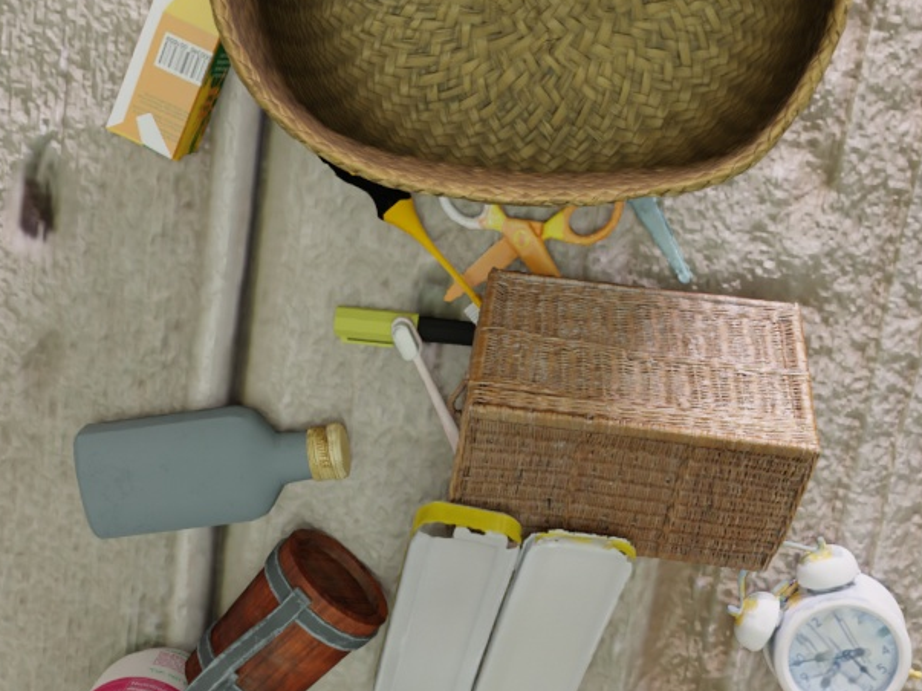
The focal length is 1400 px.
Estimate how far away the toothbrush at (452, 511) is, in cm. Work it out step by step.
Opposite edges: (394, 319), (515, 549)
True size parallel to the image plane ~ 15.8 cm
Size in the image = sqrt((515 - 394)**2 + (549 - 319)**2) = 260 px
Distance from the camera = focal length * true size / size in the image = 1400 * 15.8 / 260 = 85.1 cm
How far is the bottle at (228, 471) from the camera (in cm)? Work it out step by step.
Opposite edges: (78, 484), (351, 450)
True size parallel to the image plane ~ 16.8 cm
Size in the image = sqrt((351 - 78)**2 + (484 - 450)**2) = 275 px
Distance from the camera = focal length * true size / size in the image = 1400 * 16.8 / 275 = 85.5 cm
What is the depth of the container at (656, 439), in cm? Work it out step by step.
Opposite edges: (460, 406), (819, 451)
True size parallel to the image plane ~ 20.1 cm
Size in the image = sqrt((819 - 460)**2 + (451 - 406)**2) = 362 px
Distance from the camera = focal length * true size / size in the image = 1400 * 20.1 / 362 = 77.7 cm
